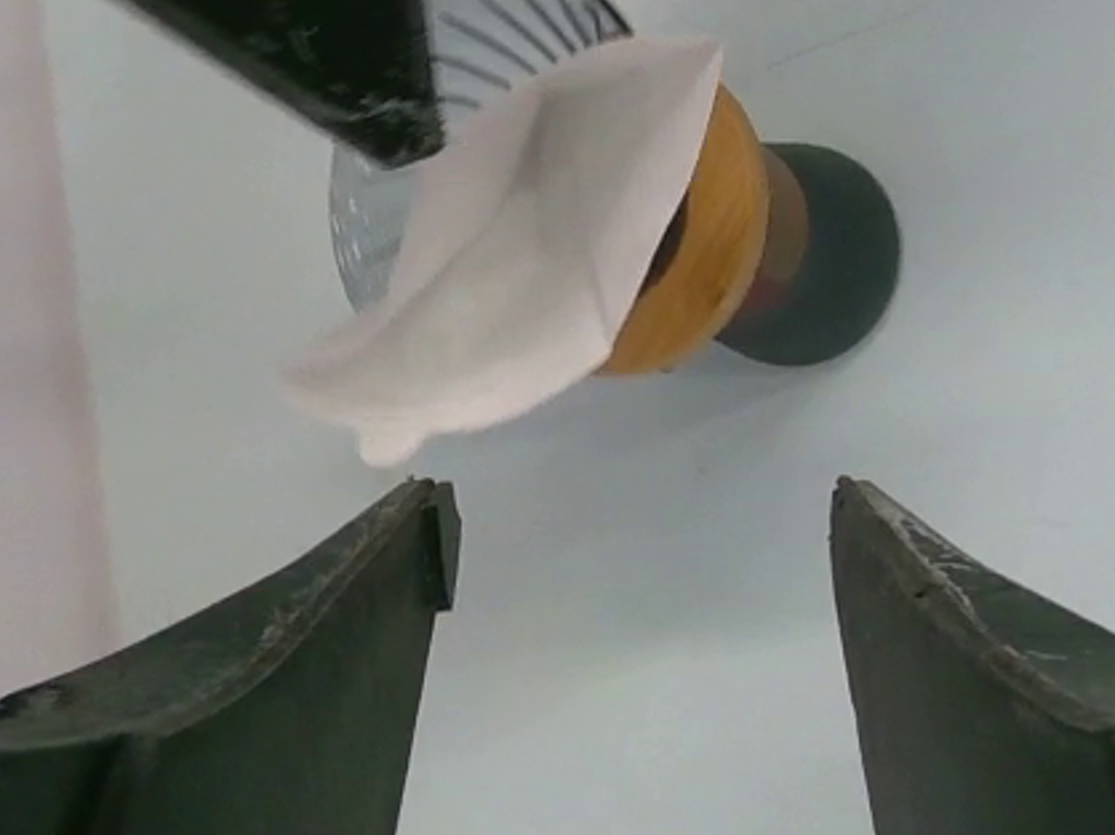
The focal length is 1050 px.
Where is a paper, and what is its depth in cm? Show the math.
Position in the image: (545, 206)
Edges: (384, 466), (651, 41)
Apparent size = √((651 − 384)² + (466 − 41)²) = 502 px
True size ≈ 11.4 cm
Depth = focal length × true size ÷ apparent size = 1050 × 11.4 ÷ 502 = 23.8 cm
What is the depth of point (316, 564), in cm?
11.2
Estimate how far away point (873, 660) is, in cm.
12.4
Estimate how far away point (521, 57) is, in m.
0.290
